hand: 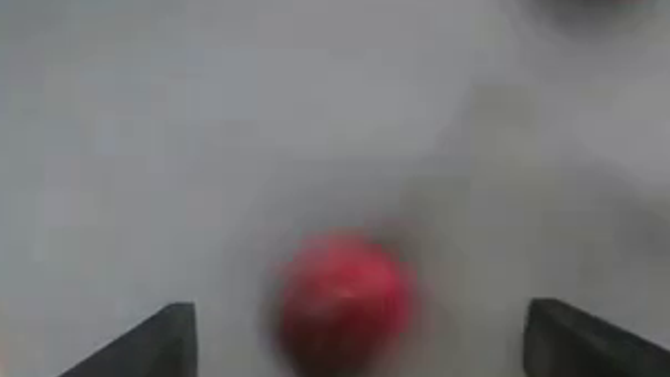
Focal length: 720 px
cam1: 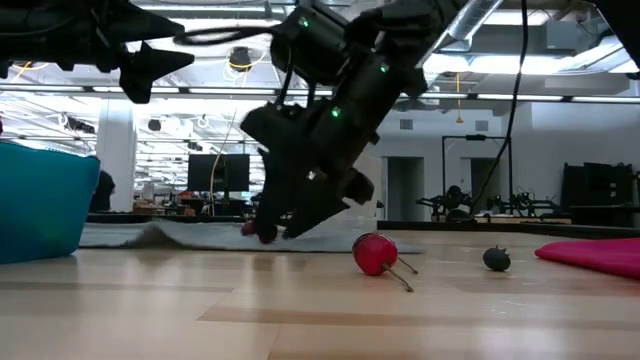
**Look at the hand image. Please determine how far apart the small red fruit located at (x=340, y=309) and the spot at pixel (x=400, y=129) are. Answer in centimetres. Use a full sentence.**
Going straight from the small red fruit located at (x=340, y=309) to the spot at pixel (x=400, y=129) covers 3.3 cm.

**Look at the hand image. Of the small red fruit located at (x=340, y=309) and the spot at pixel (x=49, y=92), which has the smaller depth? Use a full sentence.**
Of the two, the small red fruit located at (x=340, y=309) and the spot at pixel (x=49, y=92), the one nearest the camera is the small red fruit located at (x=340, y=309).

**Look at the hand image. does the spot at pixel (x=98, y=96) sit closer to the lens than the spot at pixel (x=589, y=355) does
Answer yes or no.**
no

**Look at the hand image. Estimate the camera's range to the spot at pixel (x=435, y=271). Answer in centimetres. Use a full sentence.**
The distance from the camera to the spot at pixel (x=435, y=271) is 11.7 cm.

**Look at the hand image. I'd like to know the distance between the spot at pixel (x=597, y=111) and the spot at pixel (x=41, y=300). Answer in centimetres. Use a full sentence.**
The segment joining the spot at pixel (x=597, y=111) and the spot at pixel (x=41, y=300) has a length of 10.1 cm.

